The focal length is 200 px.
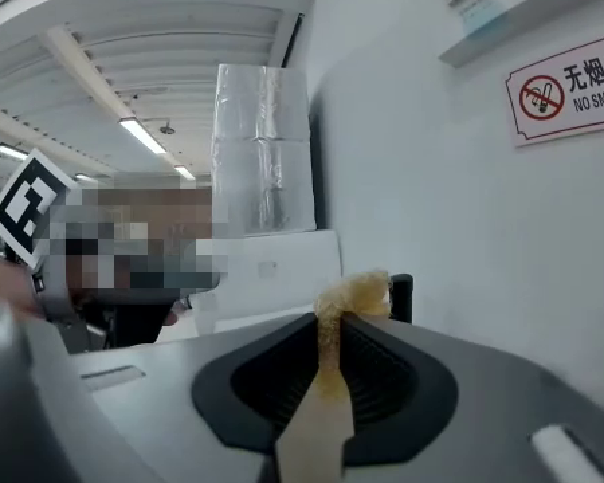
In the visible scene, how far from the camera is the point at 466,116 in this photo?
0.738ft

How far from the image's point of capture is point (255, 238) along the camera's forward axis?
642 mm

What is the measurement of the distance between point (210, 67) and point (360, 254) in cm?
227.0

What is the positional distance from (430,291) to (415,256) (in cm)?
7.9

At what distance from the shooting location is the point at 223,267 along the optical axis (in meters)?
0.61

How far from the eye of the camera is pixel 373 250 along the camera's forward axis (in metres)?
0.52

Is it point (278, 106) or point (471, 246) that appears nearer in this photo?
point (471, 246)

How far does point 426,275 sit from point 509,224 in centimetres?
19.3

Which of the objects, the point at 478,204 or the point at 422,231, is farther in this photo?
the point at 422,231

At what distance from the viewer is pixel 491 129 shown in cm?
19.2

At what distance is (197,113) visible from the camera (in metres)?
2.29

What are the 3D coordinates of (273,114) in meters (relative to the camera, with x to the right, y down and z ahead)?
(-0.119, -0.464, 0.663)

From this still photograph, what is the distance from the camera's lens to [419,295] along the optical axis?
1.268ft

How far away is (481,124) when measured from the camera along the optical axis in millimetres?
206

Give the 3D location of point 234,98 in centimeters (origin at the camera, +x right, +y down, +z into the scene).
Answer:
(-26.5, -51.0, 62.1)

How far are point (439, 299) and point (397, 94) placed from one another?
0.46 meters

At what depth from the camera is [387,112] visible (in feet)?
1.30

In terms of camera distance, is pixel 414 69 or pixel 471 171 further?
pixel 414 69

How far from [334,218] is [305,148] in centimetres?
28.6

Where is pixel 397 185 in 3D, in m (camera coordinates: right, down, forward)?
(0.216, -0.123, 0.411)

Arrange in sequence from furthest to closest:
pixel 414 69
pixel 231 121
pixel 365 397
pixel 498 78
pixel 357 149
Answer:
pixel 231 121 > pixel 357 149 > pixel 414 69 > pixel 498 78 > pixel 365 397

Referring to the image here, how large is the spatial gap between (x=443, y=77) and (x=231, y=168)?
0.64 metres

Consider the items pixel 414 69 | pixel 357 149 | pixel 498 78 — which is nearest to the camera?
pixel 498 78
